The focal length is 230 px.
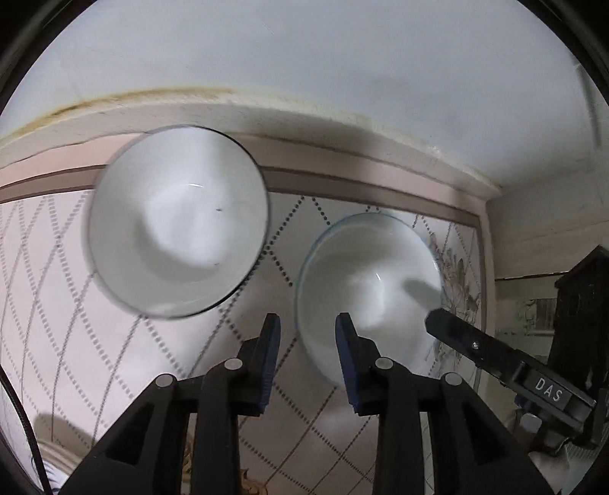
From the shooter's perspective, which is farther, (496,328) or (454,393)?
(496,328)

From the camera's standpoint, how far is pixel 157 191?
14.9 cm

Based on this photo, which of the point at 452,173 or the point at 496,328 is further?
the point at 496,328

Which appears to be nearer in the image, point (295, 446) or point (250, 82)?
point (250, 82)

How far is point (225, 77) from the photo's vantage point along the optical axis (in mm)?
132

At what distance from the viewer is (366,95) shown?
0.16 metres

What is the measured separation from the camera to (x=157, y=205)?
6.09 inches

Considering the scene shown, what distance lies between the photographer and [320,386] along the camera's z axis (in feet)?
0.58

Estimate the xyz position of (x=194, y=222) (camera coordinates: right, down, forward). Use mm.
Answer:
(-86, -28, 164)

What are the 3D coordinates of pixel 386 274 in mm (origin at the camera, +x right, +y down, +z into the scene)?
(72, 14, 200)

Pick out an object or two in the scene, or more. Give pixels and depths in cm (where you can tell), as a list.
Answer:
- dark-rimmed bowl (176, 221): 15.9 cm
- blue-rimmed bowl (369, 289): 19.9 cm
- patterned tabletop (57, 304)

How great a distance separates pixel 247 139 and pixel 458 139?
0.22m

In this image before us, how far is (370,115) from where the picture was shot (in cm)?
18.1

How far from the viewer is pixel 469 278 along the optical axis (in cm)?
26.2

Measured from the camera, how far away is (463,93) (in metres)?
0.13

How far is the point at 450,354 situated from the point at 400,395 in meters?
0.25

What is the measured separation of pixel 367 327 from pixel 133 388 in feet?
0.69

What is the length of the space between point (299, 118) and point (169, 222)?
0.449 feet
